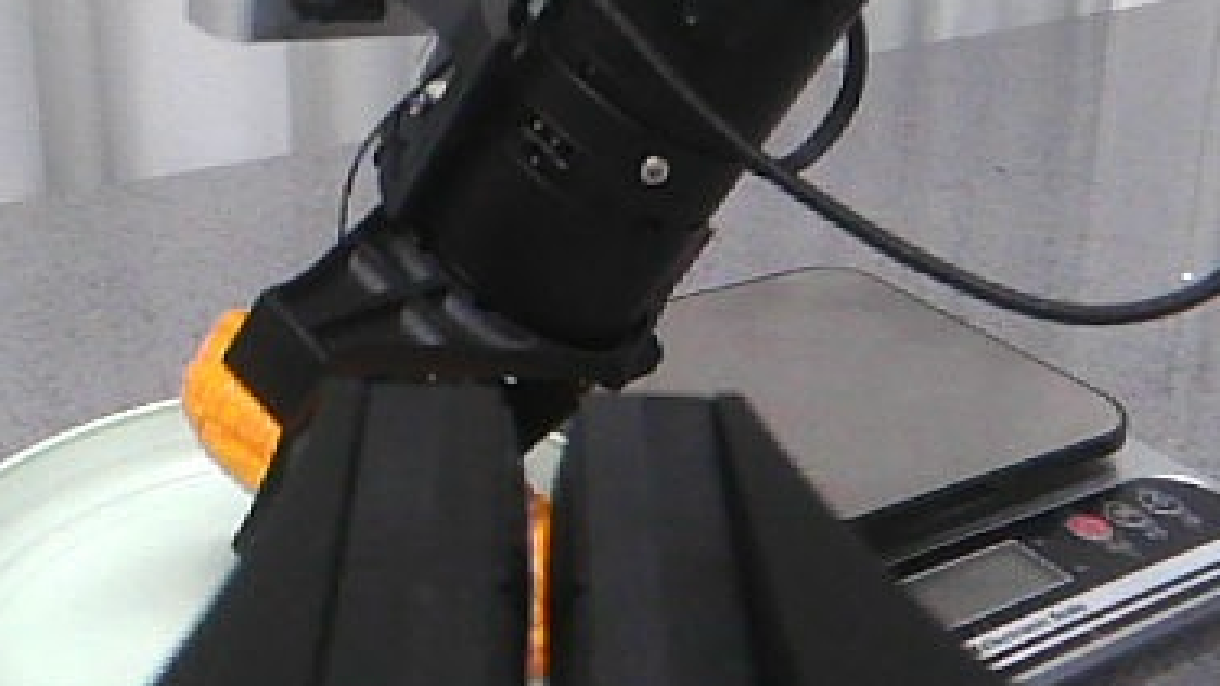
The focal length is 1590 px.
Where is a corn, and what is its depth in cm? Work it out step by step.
Location: (222, 398)
Edges: (205, 332), (256, 493)
Apparent size = √((256 - 205)² + (493 - 332)²) = 169 px
True size ≈ 4.1 cm
Distance from the camera = focal length × true size / apparent size = 1590 × 4.1 / 169 = 38.6 cm
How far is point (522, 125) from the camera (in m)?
0.319
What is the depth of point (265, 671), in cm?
8.1
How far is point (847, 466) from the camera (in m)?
0.446
